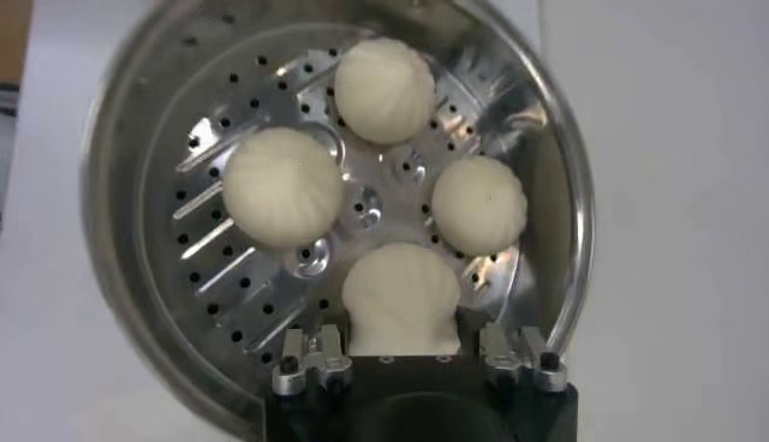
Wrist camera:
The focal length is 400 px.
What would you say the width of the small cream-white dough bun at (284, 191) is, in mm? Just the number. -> 69
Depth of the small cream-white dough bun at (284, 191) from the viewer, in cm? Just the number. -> 22.0
